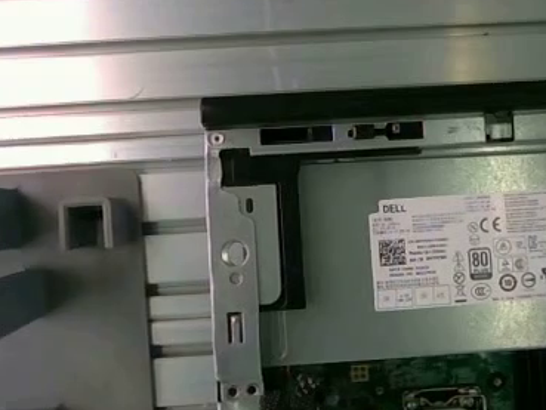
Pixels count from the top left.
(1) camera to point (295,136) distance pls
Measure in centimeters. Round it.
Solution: 22
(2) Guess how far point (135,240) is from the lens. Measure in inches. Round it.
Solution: 15
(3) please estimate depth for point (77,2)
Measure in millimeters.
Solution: 376
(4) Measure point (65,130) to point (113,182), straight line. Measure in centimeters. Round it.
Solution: 5
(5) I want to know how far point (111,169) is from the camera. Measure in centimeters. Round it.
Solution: 37
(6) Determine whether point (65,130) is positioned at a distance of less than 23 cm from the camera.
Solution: No.
